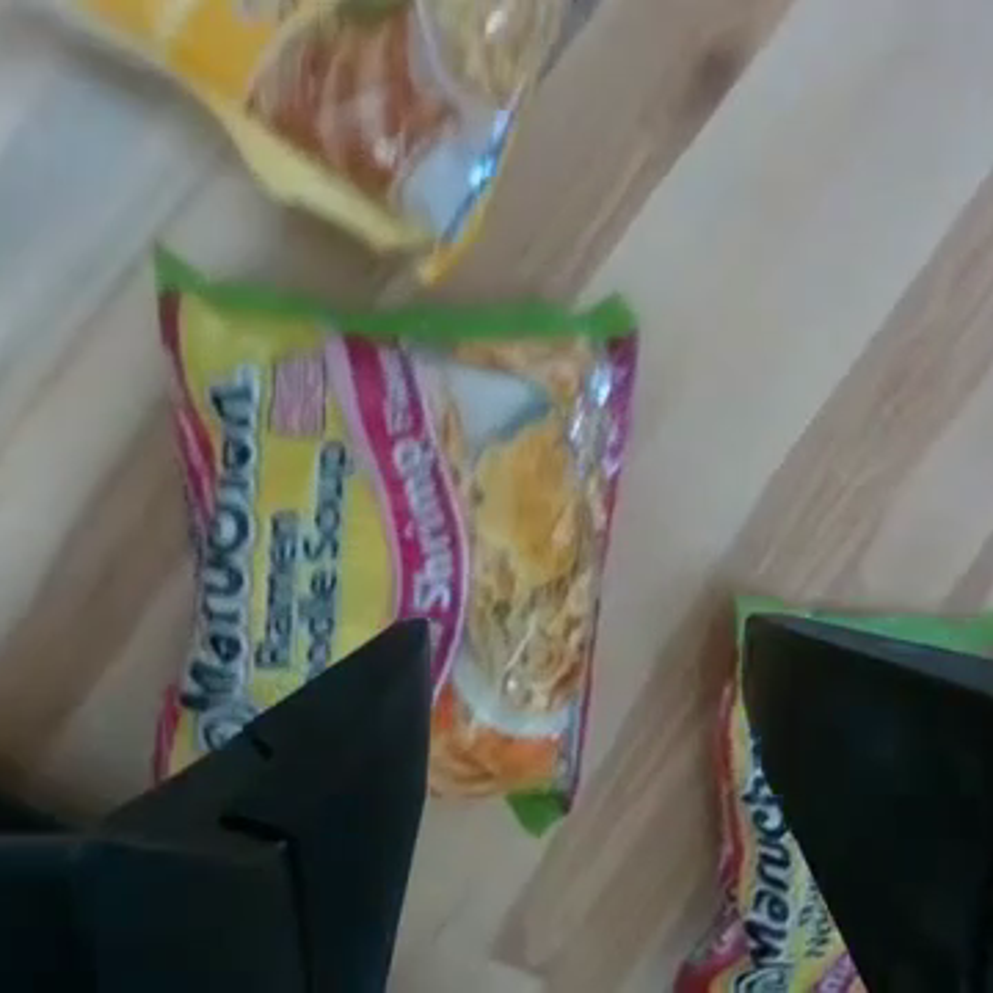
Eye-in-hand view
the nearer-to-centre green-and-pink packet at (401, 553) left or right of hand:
Left
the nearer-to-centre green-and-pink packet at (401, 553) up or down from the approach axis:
Down
